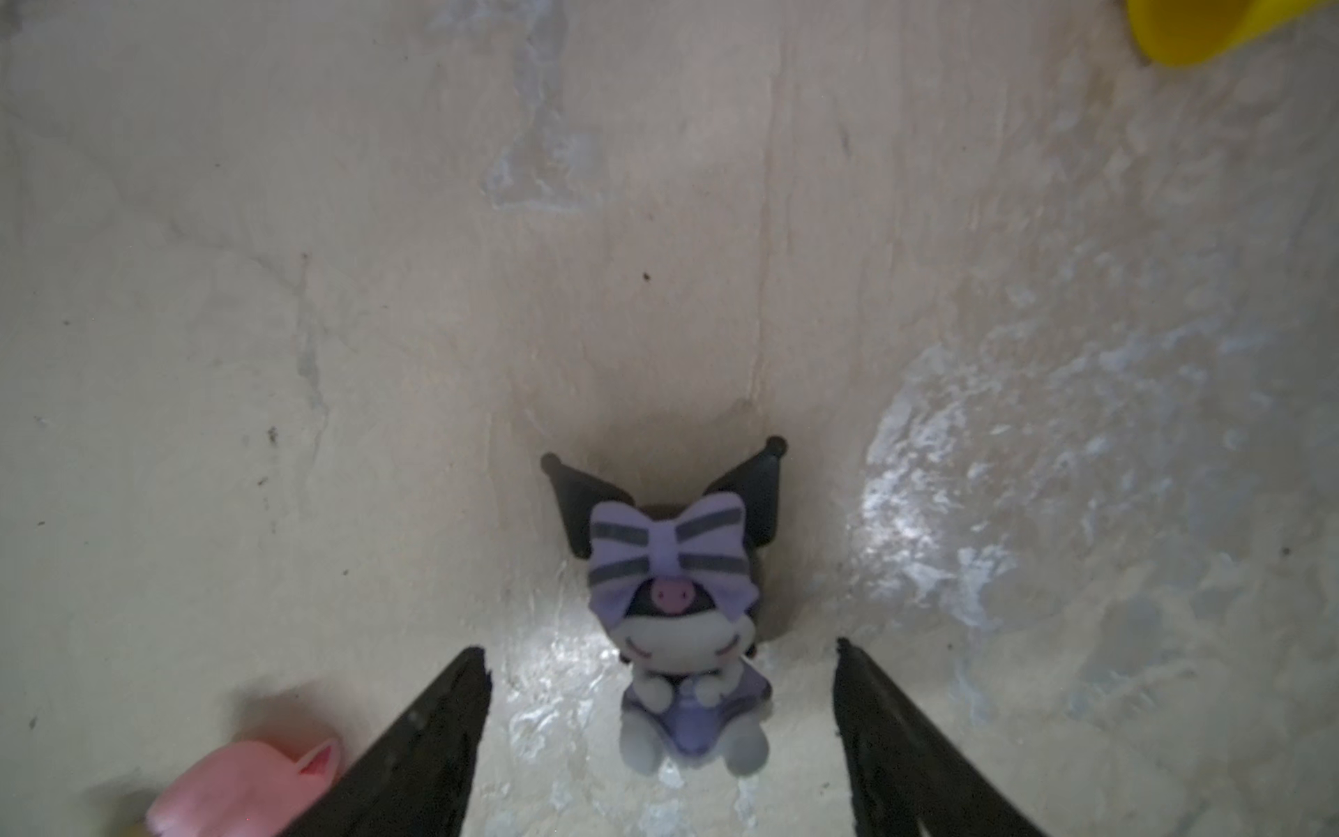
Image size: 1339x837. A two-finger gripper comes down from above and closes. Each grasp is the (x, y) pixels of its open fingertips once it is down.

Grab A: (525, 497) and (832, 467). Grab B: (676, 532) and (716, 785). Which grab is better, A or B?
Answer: A

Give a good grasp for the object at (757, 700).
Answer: [[581, 598], [800, 582]]

